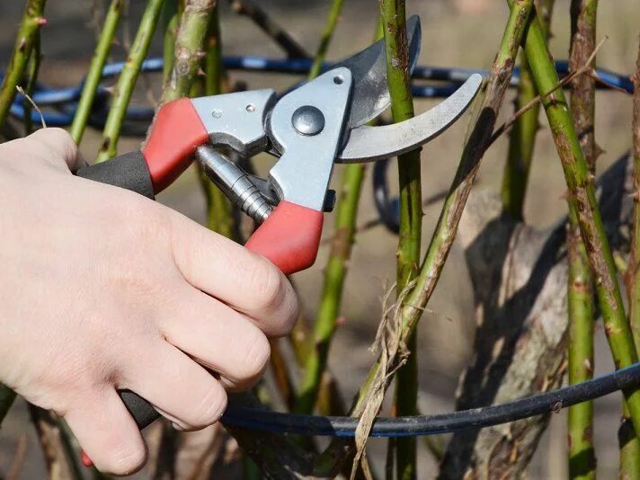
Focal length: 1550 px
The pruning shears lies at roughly 22 in from the camera.
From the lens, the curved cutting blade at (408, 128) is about 21 in away.
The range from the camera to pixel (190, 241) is 19 in.
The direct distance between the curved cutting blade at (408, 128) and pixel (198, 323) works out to 4 in.
